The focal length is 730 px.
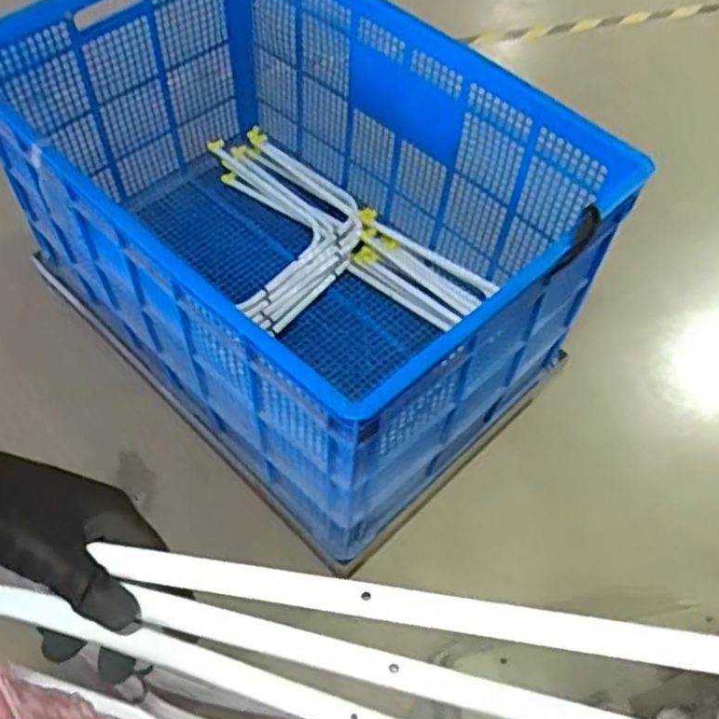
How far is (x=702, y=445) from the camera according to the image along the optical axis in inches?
70.06

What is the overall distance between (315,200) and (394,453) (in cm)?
91.3

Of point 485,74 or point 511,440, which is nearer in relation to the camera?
point 485,74

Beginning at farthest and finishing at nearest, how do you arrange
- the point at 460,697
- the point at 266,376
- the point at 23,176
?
the point at 23,176, the point at 266,376, the point at 460,697

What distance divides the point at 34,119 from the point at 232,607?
1.422 meters

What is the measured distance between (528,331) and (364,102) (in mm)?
713

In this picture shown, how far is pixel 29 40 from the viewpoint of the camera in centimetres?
136.0

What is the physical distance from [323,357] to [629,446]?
2.648ft

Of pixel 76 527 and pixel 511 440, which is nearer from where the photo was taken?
pixel 76 527

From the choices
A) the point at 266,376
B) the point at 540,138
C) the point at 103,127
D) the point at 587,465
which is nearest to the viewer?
the point at 266,376

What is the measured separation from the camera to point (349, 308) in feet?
5.592

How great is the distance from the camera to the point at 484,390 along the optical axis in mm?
1288

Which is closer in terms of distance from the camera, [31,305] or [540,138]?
[540,138]

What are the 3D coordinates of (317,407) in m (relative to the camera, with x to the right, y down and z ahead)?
(-0.057, 0.067, 0.985)

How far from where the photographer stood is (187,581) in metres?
0.367

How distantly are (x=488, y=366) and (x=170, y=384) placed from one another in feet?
2.234

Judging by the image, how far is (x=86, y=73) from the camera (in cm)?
151.1

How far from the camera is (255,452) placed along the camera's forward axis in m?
1.367

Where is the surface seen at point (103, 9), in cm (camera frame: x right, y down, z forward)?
(-51.0, -69.3, 145.1)

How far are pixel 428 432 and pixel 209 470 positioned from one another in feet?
3.163

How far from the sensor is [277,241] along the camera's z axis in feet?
5.945

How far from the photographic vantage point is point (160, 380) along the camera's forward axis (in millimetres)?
1528

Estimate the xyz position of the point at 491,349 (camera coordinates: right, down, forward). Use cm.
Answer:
(20.8, -1.5, 115.1)
